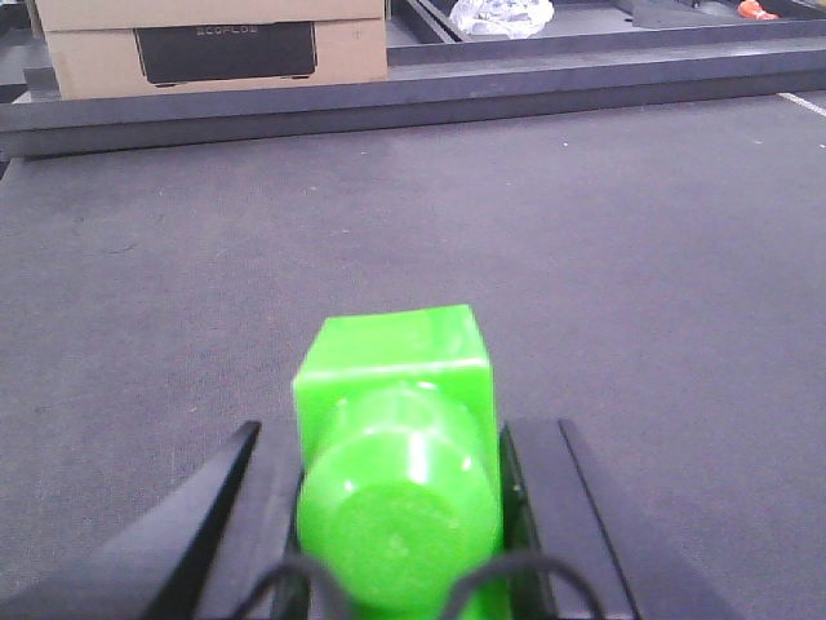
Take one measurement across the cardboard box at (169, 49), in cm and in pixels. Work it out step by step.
Actual span ≈ 46.3 cm
Opposite edges: (49, 49), (385, 49)
Span in the image = 385 - 49 = 336 px
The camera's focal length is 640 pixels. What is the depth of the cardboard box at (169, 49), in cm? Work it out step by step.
Distance = focal length * actual span / span in the image = 640 * 46.3 / 336 = 88.2 cm
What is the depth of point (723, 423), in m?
0.54
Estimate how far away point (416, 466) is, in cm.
9.0
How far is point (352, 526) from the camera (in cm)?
8.9
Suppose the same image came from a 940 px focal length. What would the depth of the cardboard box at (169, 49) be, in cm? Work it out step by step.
Distance = focal length * actual span / span in the image = 940 * 46.3 / 336 = 129.5 cm
